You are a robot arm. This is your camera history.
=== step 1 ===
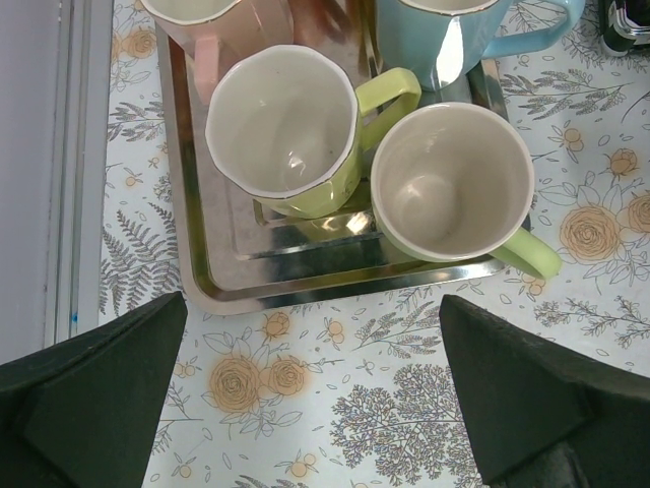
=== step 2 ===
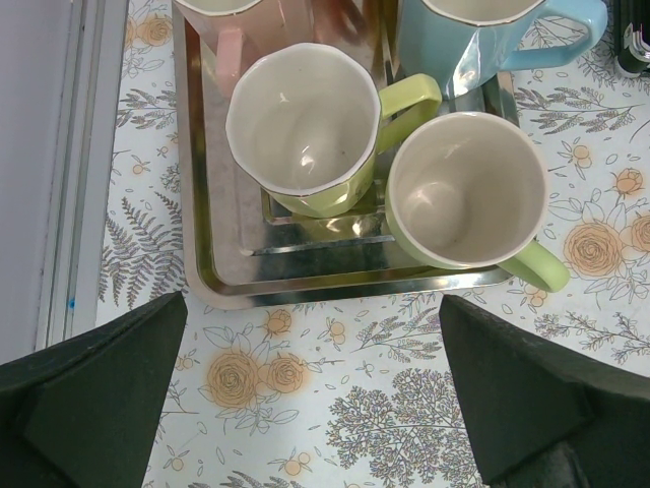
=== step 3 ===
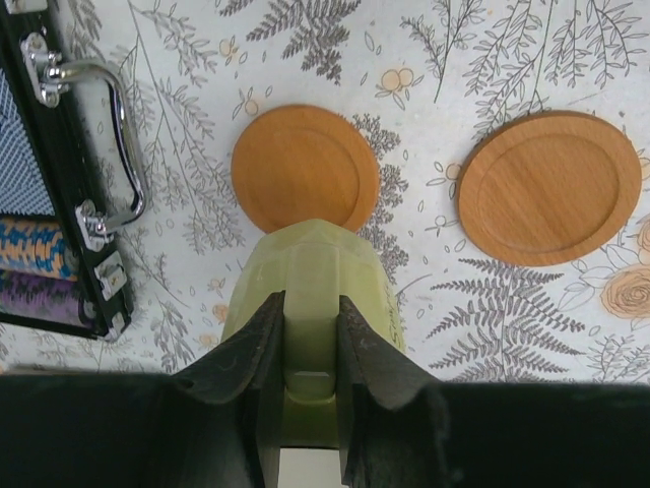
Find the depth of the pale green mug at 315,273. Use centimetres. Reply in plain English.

Along the camera's viewing axis, the pale green mug at 315,273 is 14.0 centimeters out.

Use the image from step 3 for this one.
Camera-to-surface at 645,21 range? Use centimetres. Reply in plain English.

The surface at 645,21 has a depth from the camera of 19.3 centimeters.

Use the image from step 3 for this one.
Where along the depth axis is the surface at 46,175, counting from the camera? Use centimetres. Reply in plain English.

The surface at 46,175 appears at a camera distance of 25.2 centimeters.

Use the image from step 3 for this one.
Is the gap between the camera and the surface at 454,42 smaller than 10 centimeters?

no

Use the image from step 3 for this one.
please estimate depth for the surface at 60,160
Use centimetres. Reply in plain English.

The depth of the surface at 60,160 is 25.2 centimeters.

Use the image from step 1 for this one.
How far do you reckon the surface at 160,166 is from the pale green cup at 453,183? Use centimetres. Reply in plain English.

The surface at 160,166 and the pale green cup at 453,183 sit about 23.5 centimeters from each other.

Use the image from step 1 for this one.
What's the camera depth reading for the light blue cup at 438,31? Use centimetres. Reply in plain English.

The light blue cup at 438,31 lies at roughly 23.9 centimeters from the camera.

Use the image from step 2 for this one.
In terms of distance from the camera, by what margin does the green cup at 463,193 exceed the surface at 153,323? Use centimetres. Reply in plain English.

From the camera, the green cup at 463,193 is more distant than the surface at 153,323 by 19.9 centimeters.

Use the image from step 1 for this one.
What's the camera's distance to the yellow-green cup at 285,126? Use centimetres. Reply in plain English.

The yellow-green cup at 285,126 sits 31.0 centimeters from the camera.

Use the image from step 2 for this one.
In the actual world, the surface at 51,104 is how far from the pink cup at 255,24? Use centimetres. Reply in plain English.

The segment joining the surface at 51,104 and the pink cup at 255,24 has a length of 28.4 centimeters.

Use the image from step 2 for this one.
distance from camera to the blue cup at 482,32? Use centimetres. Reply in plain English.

In camera coordinates, the blue cup at 482,32 has a depth of 23.2 centimeters.

